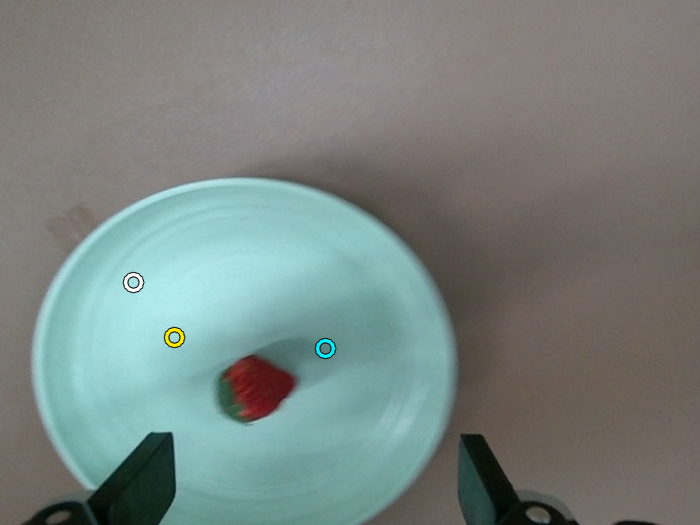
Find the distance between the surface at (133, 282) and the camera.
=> 232 millimeters
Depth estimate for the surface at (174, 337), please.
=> 244 millimeters
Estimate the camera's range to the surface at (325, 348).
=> 252 millimeters
